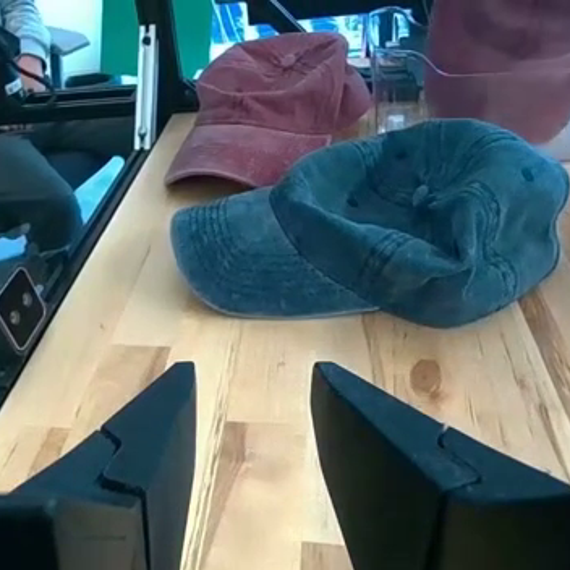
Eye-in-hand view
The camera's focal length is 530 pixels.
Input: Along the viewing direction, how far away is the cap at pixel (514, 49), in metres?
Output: 0.42 metres or so.
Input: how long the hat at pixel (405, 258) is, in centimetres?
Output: I'd guess 25 centimetres.
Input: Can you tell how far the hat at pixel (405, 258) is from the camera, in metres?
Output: That's 0.31 metres.
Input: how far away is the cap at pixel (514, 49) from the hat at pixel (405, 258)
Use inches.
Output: I get 10 inches.
